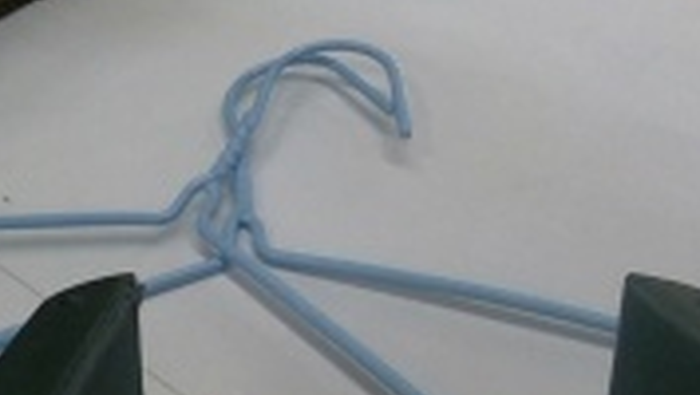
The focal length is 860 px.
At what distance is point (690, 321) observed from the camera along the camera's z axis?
0.090 metres

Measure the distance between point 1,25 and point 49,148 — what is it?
96 millimetres

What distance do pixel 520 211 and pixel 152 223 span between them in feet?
0.382

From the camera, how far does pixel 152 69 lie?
0.344 meters

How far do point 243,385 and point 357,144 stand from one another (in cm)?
10.6

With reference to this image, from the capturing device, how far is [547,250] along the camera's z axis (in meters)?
0.261

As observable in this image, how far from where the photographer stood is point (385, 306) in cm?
24.7

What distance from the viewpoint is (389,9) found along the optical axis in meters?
0.365

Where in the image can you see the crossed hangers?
[227, 199]

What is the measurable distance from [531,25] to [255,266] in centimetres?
16.2

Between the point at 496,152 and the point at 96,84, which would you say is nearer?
the point at 496,152

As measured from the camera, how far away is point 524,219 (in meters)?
0.271

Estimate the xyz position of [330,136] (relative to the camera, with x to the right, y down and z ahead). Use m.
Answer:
(-0.007, -0.021, 0.306)

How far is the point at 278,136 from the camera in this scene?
1.010 ft

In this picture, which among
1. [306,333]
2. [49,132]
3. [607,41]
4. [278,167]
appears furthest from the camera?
[607,41]

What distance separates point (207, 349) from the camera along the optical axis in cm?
23.8

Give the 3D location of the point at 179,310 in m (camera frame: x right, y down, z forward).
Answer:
(-0.050, 0.033, 0.249)

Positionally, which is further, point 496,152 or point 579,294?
point 496,152
